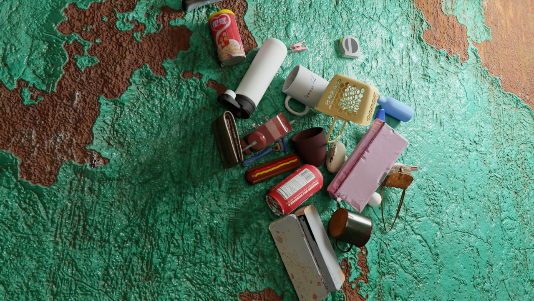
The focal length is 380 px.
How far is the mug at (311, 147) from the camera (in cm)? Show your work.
Opposite edges: (315, 127), (315, 166)
True size across the view: about 10.4 cm
Size in the image = 166 - 127 = 39 px
Depth = focal length * true size / size in the image = 380 * 10.4 / 39 = 101.3 cm
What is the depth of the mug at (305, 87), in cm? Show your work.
Opposite edges: (313, 72), (289, 112)
True size across the view: about 12.2 cm
Size in the image = sqrt((313 - 289)^2 + (112 - 72)^2) = 47 px
Depth = focal length * true size / size in the image = 380 * 12.2 / 47 = 98.6 cm
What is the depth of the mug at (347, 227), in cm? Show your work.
Opposite edges: (345, 208), (345, 252)
True size across the view: about 11.4 cm
Size in the image = 252 - 208 = 44 px
Depth = focal length * true size / size in the image = 380 * 11.4 / 44 = 98.5 cm
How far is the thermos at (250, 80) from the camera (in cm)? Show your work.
Opposite edges: (285, 45), (230, 110)
True size across the view: about 21.3 cm
Size in the image = sqrt((285 - 230)^2 + (110 - 45)^2) = 85 px
Depth = focal length * true size / size in the image = 380 * 21.3 / 85 = 95.2 cm
